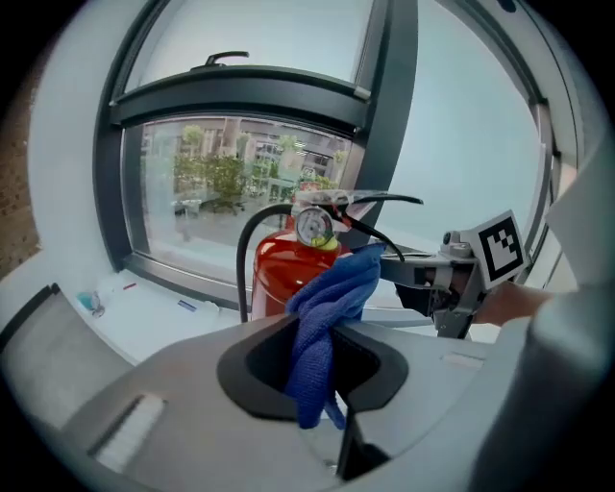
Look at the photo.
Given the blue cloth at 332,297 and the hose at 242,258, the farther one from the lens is the hose.
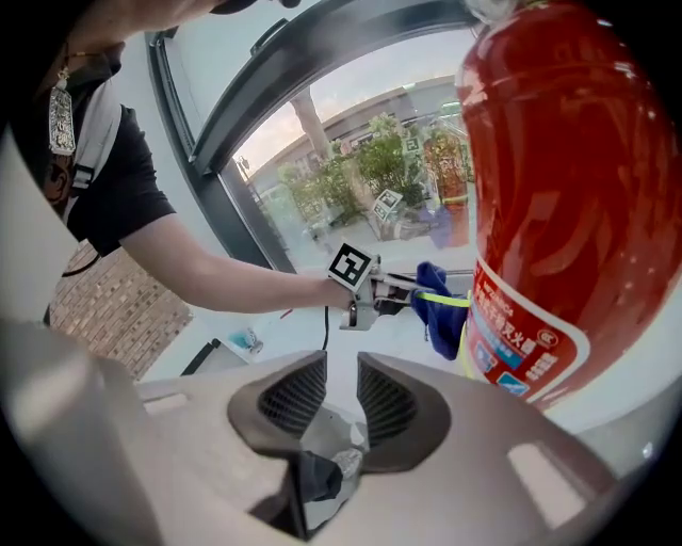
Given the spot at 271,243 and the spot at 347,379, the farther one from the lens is the spot at 271,243.
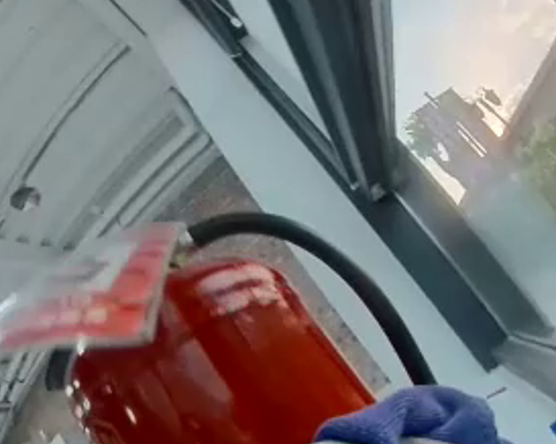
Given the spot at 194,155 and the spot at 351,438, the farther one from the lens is the spot at 194,155.
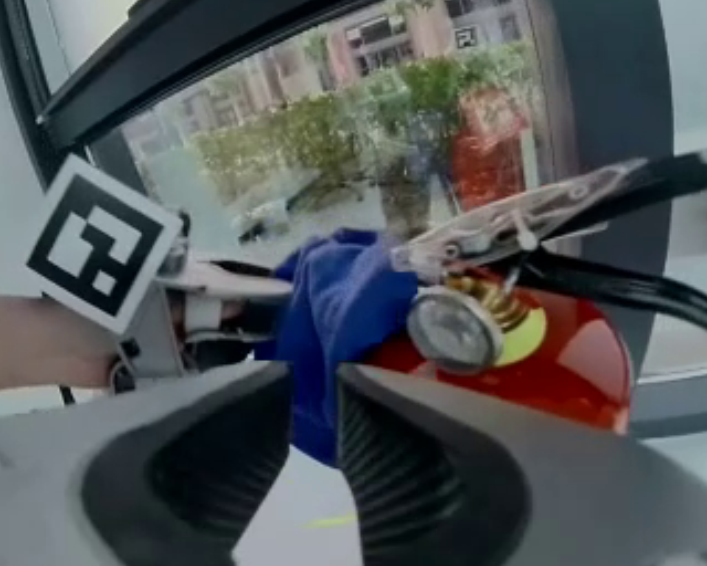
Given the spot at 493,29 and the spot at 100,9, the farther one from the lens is the spot at 100,9.
